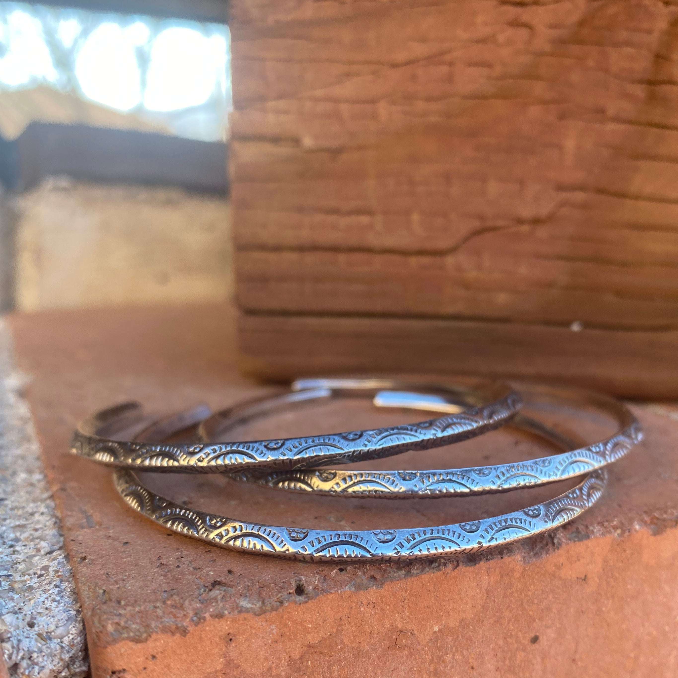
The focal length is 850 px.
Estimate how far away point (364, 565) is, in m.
0.105
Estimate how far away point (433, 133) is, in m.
0.140
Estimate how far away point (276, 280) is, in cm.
15.5
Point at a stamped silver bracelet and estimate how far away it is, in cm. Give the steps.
Pixel: (355, 538)
Endpoints: (123, 498), (584, 510)
Span in the image = sqrt((584 - 123)^2 + (510 - 498)^2) = 461 px
Physical span: about 5.7 cm
Distance = focal length * physical span / span in the image = 850 * 5.7 / 461 = 10.5 cm
